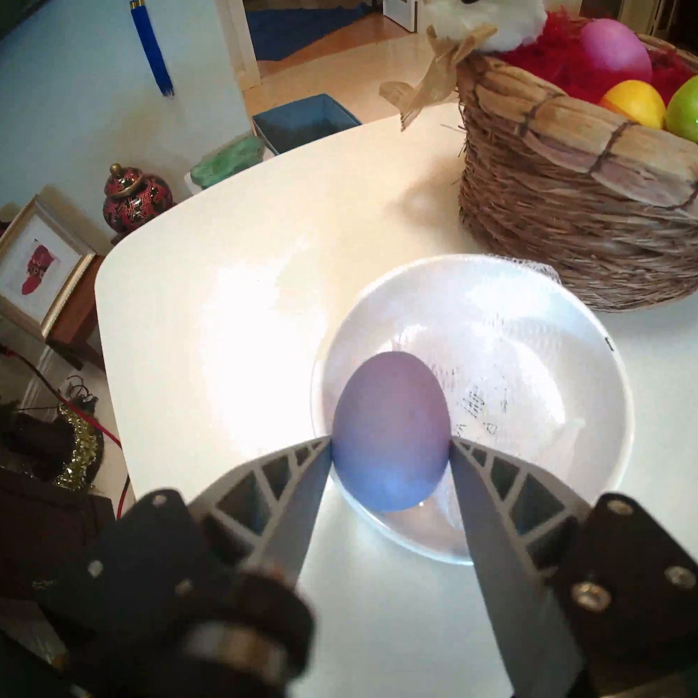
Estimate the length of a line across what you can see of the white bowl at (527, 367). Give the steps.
True size ~ 13.2 cm
Edge pixels: (338, 329), (632, 403)
Size in the image = sqrt((632 - 338)**2 + (403 - 329)**2) = 303 px
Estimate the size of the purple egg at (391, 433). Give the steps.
True size ~ 5.7 cm
Edge pixels: (391, 351), (391, 511)
Size in the image = 511 - 351 = 160 px
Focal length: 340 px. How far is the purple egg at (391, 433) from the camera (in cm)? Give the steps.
Depth = focal length * true size / size in the image = 340 * 5.7 / 160 = 12.1 cm
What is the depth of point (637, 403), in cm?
19.0
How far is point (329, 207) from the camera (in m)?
0.272
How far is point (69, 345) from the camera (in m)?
0.776
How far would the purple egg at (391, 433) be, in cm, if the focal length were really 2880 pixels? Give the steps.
Depth = focal length * true size / size in the image = 2880 * 5.7 / 160 = 102.6 cm
